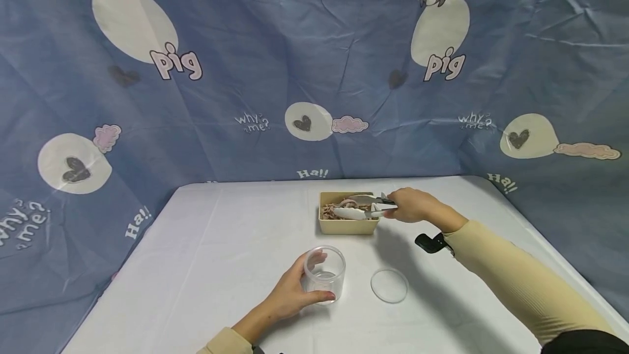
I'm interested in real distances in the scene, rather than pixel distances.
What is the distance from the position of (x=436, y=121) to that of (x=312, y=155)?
1.180 feet

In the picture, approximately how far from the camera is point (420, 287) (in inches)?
18.99

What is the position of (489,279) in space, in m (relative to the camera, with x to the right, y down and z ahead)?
(0.236, 0.160, 0.329)

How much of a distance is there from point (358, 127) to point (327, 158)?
142 millimetres

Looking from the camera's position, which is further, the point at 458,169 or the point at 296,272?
the point at 458,169

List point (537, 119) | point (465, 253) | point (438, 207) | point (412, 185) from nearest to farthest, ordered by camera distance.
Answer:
1. point (465, 253)
2. point (438, 207)
3. point (537, 119)
4. point (412, 185)

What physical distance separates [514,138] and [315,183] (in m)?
0.555

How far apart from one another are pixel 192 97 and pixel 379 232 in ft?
1.911

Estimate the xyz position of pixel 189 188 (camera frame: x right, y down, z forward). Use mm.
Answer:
(-411, 41, 736)

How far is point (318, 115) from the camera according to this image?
574 millimetres

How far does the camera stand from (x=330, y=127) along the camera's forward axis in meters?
0.596

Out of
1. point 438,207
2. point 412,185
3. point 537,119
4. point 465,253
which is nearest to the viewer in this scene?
point 465,253

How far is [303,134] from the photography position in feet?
2.043

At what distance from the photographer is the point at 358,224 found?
0.586 m

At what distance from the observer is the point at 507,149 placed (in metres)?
0.609

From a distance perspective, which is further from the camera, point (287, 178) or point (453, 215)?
point (287, 178)

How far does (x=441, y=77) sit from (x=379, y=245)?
1.575 ft

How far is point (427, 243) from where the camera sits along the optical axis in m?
0.408

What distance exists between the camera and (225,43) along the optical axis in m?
0.460

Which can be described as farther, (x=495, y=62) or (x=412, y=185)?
(x=412, y=185)

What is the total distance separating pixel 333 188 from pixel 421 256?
1.066 ft

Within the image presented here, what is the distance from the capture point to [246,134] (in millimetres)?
633

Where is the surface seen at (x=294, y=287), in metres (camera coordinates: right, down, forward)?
(-0.046, 0.214, 0.409)
